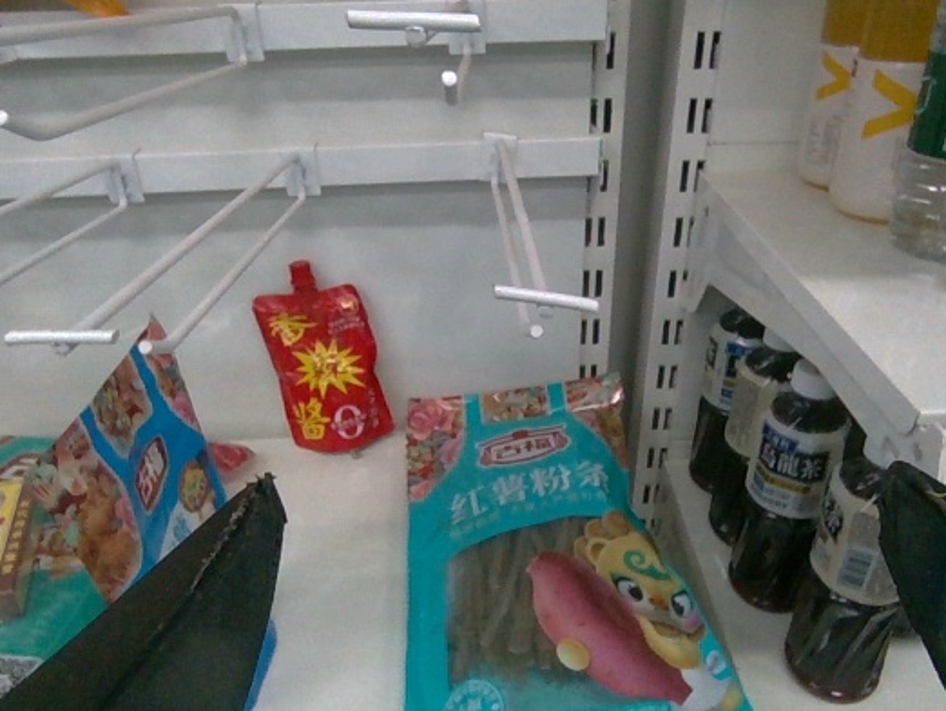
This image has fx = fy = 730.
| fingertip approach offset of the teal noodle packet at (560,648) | 8.1 inches |
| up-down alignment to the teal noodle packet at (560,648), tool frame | 11.9 inches down |
